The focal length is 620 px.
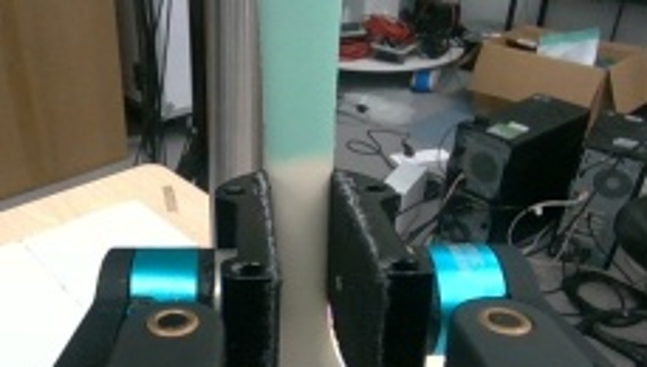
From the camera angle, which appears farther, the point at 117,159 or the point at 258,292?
the point at 117,159

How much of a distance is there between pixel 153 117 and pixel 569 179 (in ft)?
4.153

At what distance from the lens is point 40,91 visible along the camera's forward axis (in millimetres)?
1866

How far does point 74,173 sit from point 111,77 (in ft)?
1.177

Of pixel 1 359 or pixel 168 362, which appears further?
pixel 1 359

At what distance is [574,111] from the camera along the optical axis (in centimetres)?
182.6

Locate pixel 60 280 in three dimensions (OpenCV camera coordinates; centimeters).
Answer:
(-23.9, 8.9, 52.9)

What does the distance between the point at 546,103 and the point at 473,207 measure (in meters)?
0.404

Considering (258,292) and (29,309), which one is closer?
(258,292)

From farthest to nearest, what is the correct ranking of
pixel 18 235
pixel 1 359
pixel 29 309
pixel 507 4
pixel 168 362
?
pixel 507 4
pixel 18 235
pixel 29 309
pixel 1 359
pixel 168 362

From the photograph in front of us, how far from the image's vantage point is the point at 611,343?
57.26 inches

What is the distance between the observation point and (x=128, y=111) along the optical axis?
2349mm

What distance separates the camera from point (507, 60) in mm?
2671

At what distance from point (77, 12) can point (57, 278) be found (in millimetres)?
1585

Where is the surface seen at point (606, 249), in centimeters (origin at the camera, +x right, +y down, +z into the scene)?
(72.5, 17.5, 170.9)

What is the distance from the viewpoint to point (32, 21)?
177.1 centimetres

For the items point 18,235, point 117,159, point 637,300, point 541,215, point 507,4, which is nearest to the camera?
point 18,235

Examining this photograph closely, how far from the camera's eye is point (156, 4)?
6.092 feet

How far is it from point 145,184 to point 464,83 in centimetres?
264.3

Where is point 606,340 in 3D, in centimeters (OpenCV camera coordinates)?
(62.5, 35.4, 146.5)

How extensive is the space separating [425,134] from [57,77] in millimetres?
1428

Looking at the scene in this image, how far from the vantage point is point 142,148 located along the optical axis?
2.184 metres

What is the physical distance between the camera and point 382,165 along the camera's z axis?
229.3cm
